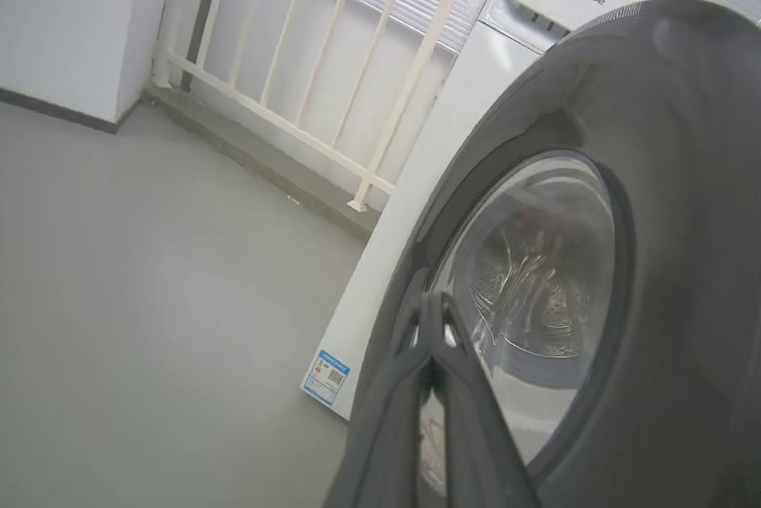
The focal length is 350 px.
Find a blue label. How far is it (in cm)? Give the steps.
Position in the image: (325, 377)
Edge pixels: (310, 370), (341, 386)
Size in pixels = √((341 − 310)² + (386 − 370)²) = 35 px
True size ≈ 6.4 cm
Depth = focal length × true size ÷ size in pixels = 350 × 6.4 ÷ 35 = 64.0 cm
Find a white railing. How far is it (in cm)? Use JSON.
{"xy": [312, 86], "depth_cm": 129.3}
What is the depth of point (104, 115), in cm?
111.3
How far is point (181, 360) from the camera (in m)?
0.605
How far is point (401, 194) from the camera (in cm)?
50.8
